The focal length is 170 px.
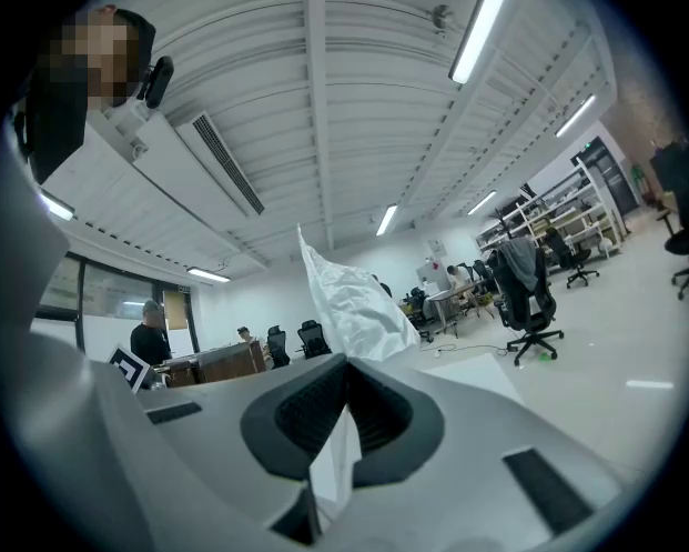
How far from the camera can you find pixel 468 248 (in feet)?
13.831

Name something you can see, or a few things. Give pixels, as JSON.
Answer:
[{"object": "plastic bag", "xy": [354, 302]}]

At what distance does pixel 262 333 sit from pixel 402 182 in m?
4.529

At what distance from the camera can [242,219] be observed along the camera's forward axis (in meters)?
1.924

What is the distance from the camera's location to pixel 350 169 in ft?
6.833

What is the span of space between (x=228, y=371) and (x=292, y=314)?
288.5 centimetres

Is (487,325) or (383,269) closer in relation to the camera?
(487,325)

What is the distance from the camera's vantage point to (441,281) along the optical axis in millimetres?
3669

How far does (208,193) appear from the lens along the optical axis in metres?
1.321

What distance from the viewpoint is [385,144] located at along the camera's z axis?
5.839ft

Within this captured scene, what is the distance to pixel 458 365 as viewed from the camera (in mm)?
549

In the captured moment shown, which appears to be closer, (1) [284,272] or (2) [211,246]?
(2) [211,246]

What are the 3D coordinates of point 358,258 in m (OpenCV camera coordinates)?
(0.375, -0.462, 4.295)

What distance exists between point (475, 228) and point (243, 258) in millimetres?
6634

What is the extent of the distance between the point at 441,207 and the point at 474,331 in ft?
10.430

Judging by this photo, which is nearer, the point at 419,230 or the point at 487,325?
the point at 487,325

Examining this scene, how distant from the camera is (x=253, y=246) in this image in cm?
319.8

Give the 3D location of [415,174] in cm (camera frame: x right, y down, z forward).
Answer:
(123.5, -175.5, 250.2)
